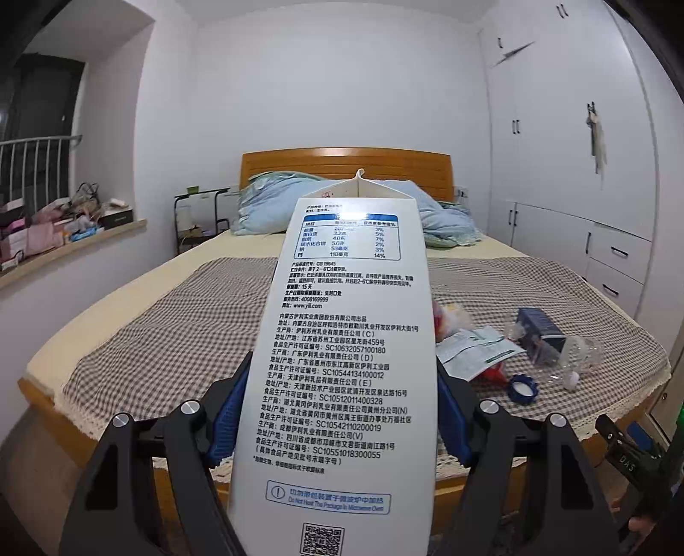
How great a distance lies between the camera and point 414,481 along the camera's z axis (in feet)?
0.211

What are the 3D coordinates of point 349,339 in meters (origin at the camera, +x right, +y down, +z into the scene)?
(0.004, 0.020, 0.097)

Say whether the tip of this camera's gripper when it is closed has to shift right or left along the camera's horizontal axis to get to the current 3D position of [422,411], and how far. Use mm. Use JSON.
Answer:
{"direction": "right", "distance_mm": 28}

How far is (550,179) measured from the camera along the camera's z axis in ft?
4.040

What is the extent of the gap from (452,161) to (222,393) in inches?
98.14

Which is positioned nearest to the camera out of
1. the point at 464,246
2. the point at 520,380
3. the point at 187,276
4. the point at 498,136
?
the point at 520,380

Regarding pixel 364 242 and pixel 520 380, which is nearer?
pixel 364 242

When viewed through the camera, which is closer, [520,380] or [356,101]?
[520,380]

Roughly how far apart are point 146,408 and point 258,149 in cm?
223.5

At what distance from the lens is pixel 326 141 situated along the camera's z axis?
198.0 cm

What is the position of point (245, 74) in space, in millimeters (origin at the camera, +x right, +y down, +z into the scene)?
(-865, -1955, 1715)

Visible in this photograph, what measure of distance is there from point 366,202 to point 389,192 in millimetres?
30

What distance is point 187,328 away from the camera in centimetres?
50.6

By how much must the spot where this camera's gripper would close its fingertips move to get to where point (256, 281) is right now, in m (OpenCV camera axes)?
(-0.254, -0.054, 0.656)

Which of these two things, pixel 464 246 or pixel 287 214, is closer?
pixel 464 246

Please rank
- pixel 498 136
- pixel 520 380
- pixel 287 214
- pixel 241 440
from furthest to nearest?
pixel 498 136
pixel 287 214
pixel 520 380
pixel 241 440

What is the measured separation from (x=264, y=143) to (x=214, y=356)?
2.109m

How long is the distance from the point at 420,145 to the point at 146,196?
2.268 metres

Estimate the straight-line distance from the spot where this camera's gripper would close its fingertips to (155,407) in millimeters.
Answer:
336

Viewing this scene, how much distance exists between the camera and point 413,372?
88 mm

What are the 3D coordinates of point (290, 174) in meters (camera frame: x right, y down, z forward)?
(-0.373, -0.854, 1.848)

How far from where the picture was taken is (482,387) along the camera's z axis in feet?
1.137

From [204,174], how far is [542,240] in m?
2.815

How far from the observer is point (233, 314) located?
0.578 meters

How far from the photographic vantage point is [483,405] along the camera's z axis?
70mm

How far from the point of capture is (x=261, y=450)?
7.4 cm

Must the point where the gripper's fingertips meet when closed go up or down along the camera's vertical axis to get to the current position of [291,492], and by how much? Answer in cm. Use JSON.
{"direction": "down", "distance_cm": 3.1}
